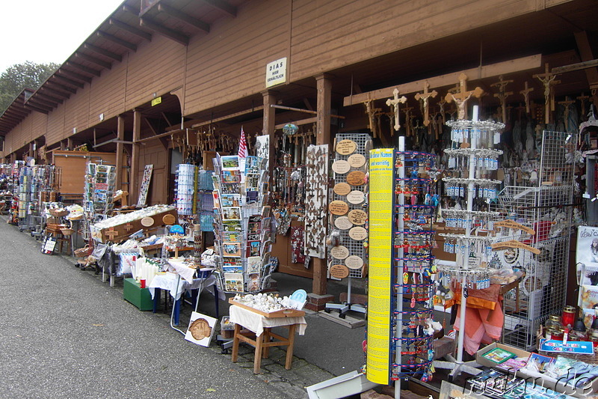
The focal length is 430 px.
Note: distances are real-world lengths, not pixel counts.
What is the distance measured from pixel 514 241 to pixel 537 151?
292 centimetres

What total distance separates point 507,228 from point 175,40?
9.39 meters

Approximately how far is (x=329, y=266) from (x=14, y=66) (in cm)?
6382

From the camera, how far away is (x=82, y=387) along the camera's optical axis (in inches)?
171

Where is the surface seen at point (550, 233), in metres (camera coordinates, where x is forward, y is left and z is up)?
(5.58, -3.24, -0.44)

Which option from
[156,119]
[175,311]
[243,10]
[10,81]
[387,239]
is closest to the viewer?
[387,239]

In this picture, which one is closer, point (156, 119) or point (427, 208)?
point (427, 208)

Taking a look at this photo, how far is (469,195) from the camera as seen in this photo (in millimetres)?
3986

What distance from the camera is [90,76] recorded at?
18531 mm

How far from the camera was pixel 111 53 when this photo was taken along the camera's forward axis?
15602 mm

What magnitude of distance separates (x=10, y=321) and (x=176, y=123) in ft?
37.8

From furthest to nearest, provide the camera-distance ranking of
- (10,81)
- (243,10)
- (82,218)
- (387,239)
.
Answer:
(10,81), (82,218), (243,10), (387,239)

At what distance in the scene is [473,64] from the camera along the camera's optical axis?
23.8 ft

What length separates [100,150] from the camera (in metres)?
24.7

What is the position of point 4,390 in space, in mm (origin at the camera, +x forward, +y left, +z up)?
(4156, 2829, -1829)

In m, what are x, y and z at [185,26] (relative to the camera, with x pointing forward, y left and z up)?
(10.83, 2.85, 4.32)

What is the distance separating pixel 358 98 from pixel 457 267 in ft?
11.6

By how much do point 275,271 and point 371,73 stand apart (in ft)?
18.4

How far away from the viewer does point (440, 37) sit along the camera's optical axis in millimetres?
5496

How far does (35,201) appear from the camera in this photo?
19562 mm

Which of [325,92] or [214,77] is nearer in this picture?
[325,92]

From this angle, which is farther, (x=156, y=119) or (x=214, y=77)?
(x=156, y=119)

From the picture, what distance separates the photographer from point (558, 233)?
5699 mm
